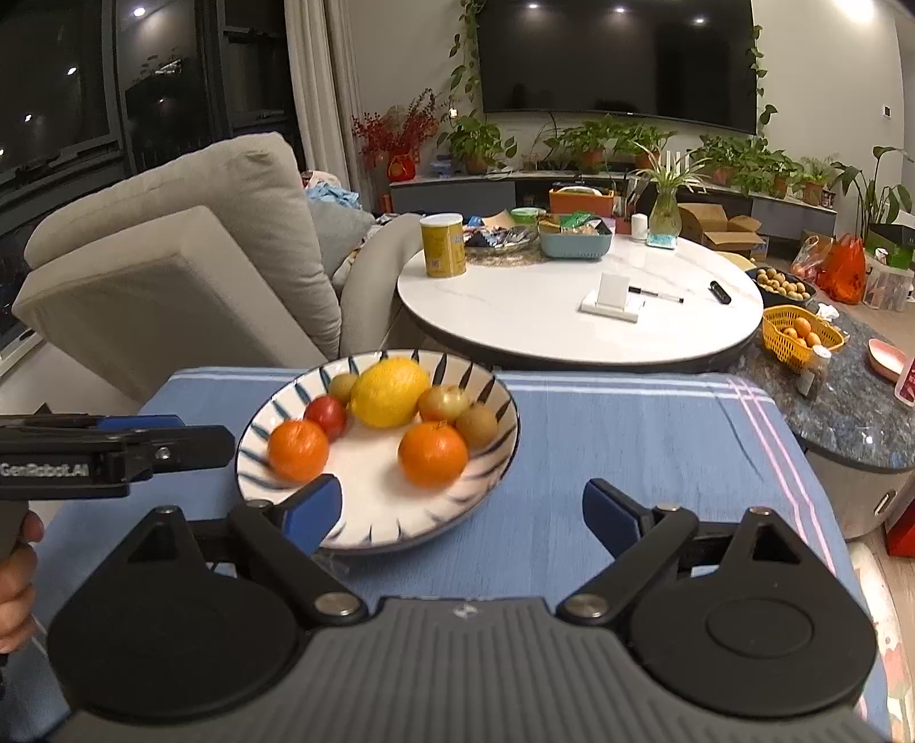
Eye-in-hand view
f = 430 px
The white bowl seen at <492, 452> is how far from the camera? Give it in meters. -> Approx. 0.253 m
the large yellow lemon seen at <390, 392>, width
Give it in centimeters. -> Approx. 4.6 cm
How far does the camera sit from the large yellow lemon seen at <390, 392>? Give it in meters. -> Approx. 0.274 m
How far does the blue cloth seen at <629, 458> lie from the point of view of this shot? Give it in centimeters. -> Approx. 25.8 cm
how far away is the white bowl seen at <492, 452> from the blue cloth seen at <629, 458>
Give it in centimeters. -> Approx. 9.1 cm
